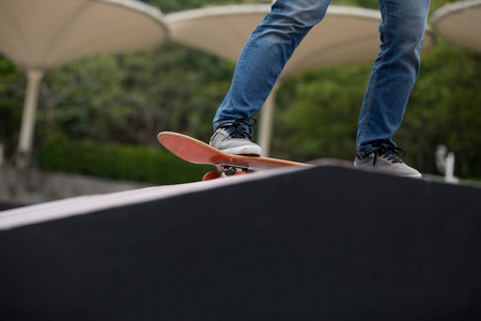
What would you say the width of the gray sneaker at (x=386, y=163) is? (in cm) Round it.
11
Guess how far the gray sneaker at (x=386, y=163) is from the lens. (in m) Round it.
3.25
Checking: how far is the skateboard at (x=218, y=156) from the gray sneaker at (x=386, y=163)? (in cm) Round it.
69
